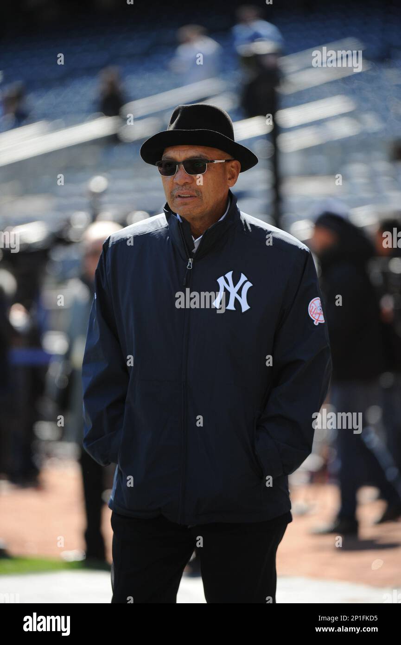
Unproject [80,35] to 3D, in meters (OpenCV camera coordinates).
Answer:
(-3.13, -7.50, 47.50)

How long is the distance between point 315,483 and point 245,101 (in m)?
3.67

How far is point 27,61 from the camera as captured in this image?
45844 mm

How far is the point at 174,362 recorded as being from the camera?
5.35m

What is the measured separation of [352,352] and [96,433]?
629cm

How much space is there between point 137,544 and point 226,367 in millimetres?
587

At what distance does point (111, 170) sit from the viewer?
101ft

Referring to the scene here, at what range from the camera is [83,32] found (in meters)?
47.7

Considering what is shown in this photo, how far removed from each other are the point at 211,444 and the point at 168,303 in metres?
0.46

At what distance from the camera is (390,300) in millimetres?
12914

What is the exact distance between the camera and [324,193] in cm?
2592

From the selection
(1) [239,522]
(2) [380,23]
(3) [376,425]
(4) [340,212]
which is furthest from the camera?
(2) [380,23]

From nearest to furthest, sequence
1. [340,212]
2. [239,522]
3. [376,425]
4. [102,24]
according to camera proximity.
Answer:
[239,522]
[340,212]
[376,425]
[102,24]

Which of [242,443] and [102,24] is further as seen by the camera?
[102,24]

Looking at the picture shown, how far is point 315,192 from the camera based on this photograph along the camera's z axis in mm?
25812

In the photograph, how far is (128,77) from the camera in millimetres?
40594

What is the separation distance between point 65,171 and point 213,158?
26.7 metres

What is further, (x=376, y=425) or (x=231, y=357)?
(x=376, y=425)

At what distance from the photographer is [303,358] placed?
17.6 ft

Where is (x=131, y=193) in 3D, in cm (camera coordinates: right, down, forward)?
(-107, -201, 2844)

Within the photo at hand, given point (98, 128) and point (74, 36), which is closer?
point (98, 128)

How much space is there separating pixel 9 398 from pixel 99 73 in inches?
1195

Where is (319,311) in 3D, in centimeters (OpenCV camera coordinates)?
(37, -3, 561)
